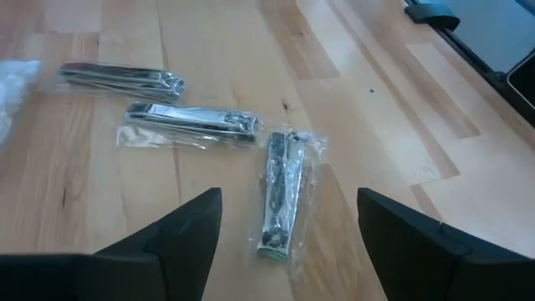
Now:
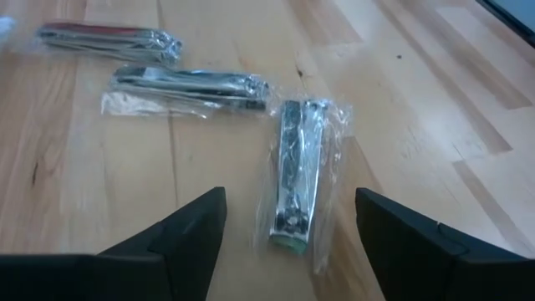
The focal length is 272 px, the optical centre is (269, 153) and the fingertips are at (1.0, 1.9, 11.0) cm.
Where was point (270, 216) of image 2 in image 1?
[258, 234]
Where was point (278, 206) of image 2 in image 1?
[264, 225]
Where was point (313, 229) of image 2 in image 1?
[292, 243]
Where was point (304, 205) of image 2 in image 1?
[285, 224]
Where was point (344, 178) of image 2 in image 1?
[319, 201]
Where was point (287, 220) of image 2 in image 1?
[271, 237]
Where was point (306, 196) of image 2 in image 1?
[287, 217]
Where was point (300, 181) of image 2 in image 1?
[282, 204]
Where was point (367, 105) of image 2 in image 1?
[341, 136]
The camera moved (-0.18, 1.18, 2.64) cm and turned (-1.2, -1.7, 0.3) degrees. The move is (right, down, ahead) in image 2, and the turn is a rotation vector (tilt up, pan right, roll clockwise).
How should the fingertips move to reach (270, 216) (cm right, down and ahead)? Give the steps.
Match in image 1: (258, 234)
Lens distortion: small
Without the rotation = (258, 234) rotated by (1.2, 1.7, -0.3) degrees = (267, 228)
Parallax in y = 228 − 216 = 12 px
Pixels from centre = 228 − 153 = 75 px
Depth = (focal length × move down − pixels from centre × move ahead) ÷ parallax = (272 × 1.18 − 75 × 2.64) ÷ 12 = (320.96 − 198) ÷ 12 = 122.96 ÷ 12 = 10.2 cm
Right of the camera = (x − centre x) × depth ÷ focal length = (270 − 269) × 10.2 ÷ 272 = 0.0 cm
Down from the camera = (y − centre y) × depth ÷ focal length = (216 − 153) × 10.2 ÷ 272 = 2.4 cm
From the fingertips = (right, down, depth) − fingertips = (0.0, 2.4, 10.2) − (1.0, 1.9, 11.0) = (-1.0, 0.5, -0.8) cm
Is that point where the fingertips would close? yes
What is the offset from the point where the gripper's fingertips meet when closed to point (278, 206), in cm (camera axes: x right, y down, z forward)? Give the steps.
Match in image 1: (264, 225)
Lens distortion: small
Without the rotation = (264, 225) rotated by (1.2, 1.7, -0.3) degrees = (272, 219)
Parallax in y = 219 − 206 = 13 px
Pixels from centre = 219 − 153 = 66 px
Depth = (focal length × move down − pixels from centre × move ahead) ÷ parallax = (272 × 1.18 − 66 × 2.64) ÷ 13 = (320.96 − 174.24) ÷ 13 = 146.72 ÷ 13 = 11.3 cm
Right of the camera = (x − centre x) × depth ÷ focal length = (278 − 269) × 11.3 ÷ 272 = 0.4 cm
Down from the camera = (y − centre y) × depth ÷ focal length = (206 − 153) × 11.3 ÷ 272 = 2.2 cm
From the fingertips = (right, down, depth) − fingertips = (0.4, 2.2, 11.3) − (1.0, 1.9, 11.0) = (-0.6, 0.3, 0.3) cm
Is that point where the fingertips would close? yes
